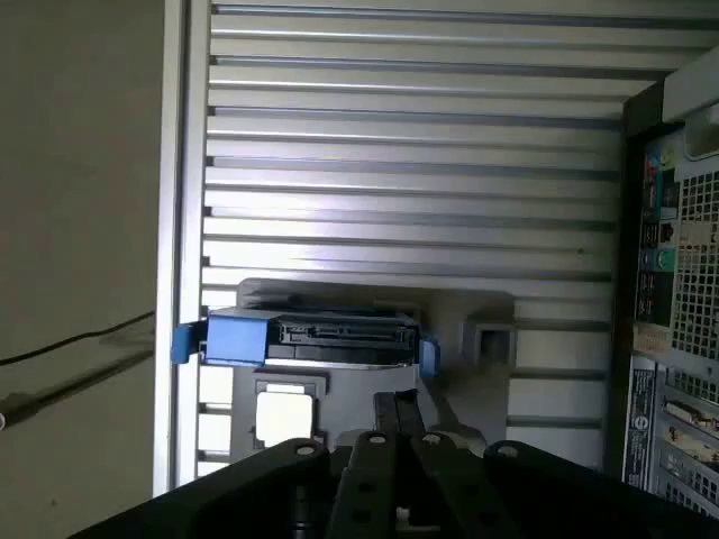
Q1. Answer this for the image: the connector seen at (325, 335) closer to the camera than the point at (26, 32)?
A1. yes

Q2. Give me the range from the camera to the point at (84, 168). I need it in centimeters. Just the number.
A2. 116.1

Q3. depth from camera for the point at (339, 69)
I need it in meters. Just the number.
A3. 0.352

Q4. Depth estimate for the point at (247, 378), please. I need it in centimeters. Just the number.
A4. 34.4

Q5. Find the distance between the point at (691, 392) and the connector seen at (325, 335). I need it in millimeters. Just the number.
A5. 233

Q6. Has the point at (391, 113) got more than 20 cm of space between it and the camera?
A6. yes

